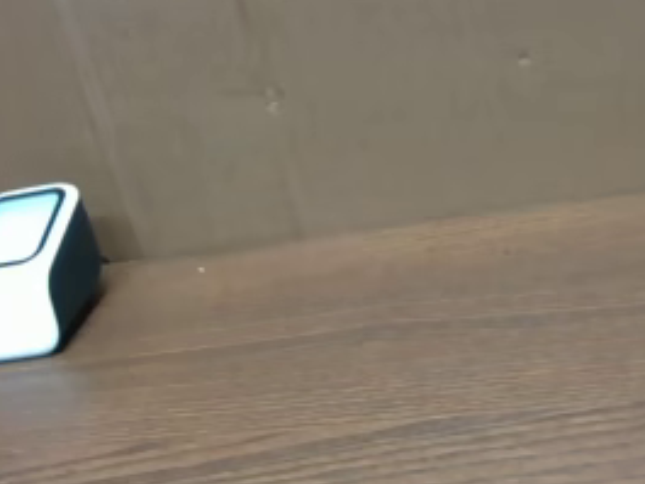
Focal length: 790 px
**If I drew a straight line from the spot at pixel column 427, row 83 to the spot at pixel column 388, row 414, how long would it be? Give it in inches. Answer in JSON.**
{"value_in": 10.9}

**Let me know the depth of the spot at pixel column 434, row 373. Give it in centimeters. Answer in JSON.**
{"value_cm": 44.1}

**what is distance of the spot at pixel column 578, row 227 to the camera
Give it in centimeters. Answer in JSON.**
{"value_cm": 56.5}

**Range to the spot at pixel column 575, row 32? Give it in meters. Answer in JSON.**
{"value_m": 0.555}

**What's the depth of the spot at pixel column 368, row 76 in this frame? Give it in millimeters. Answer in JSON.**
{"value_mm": 597}

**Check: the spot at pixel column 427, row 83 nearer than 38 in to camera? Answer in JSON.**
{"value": true}

